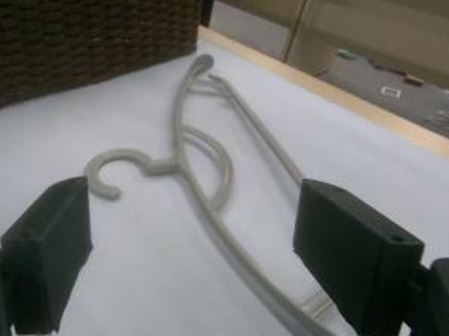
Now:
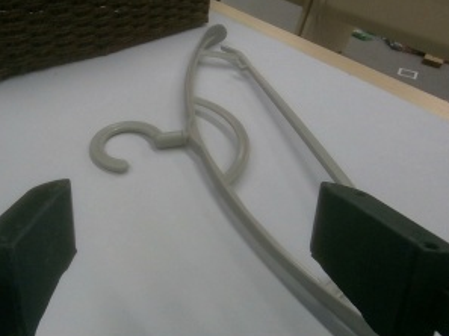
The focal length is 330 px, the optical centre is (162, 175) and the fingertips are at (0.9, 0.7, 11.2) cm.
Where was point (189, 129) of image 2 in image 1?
[178, 156]
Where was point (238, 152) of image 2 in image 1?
[223, 178]
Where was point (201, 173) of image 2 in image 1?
[189, 199]
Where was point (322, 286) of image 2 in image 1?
[300, 307]
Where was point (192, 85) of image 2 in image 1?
[181, 113]
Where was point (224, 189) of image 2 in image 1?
[209, 214]
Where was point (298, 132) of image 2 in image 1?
[279, 159]
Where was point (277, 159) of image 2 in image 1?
[260, 185]
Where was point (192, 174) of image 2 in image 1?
[180, 200]
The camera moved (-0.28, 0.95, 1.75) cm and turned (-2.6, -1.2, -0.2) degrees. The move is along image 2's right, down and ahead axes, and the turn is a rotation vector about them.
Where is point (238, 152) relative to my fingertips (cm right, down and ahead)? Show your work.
In image 1: (223, 178)
Lens distortion: small, but the parallax is too slight for a reliable depth
Depth ≈ 28.1 cm
Right of the camera = (x - centre x) × depth / focal length = (238 - 162) × 28.1 / 330 = 6.5 cm
Down from the camera = (y - centre y) × depth / focal length = (152 - 175) × 28.1 / 330 = -2.0 cm
From the fingertips = (right, down, depth) - fingertips = (6.5, -2.0, 28.1) - (0.9, 0.7, 11.2) = (5.6, -2.7, 16.9) cm
Between the fingers? no
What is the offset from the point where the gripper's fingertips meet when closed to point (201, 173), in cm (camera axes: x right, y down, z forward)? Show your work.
In image 1: (189, 199)
Lens distortion: small, but the parallax is too slight for a reliable depth
Depth ≈ 27.0 cm
Right of the camera = (x - centre x) × depth / focal length = (201 - 162) × 27.0 / 330 = 3.2 cm
Down from the camera = (y - centre y) × depth / focal length = (173 - 175) × 27.0 / 330 = -0.2 cm
From the fingertips = (right, down, depth) - fingertips = (3.2, -0.2, 27.0) - (0.9, 0.7, 11.2) = (2.3, -0.9, 15.8) cm
Between the fingers? no
